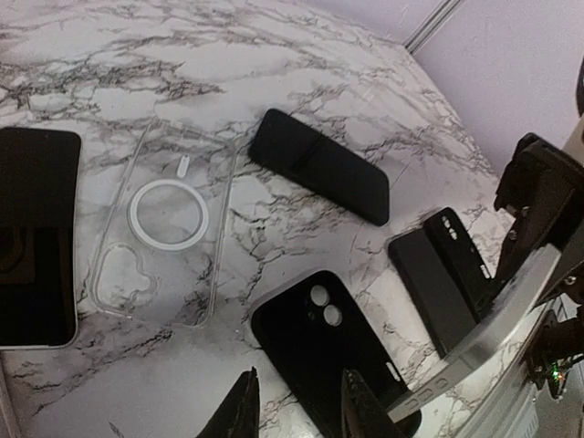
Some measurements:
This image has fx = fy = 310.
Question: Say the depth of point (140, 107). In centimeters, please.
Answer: roughly 22.2 centimeters

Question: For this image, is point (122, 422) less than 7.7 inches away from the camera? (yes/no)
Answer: yes

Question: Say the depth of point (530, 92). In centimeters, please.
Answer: roughly 51.2 centimeters

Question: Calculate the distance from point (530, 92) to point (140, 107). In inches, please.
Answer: roughly 29.3 inches

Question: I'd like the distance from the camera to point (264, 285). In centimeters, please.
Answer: roughly 20.5 centimeters

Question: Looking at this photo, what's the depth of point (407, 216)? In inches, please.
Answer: roughly 12.5 inches

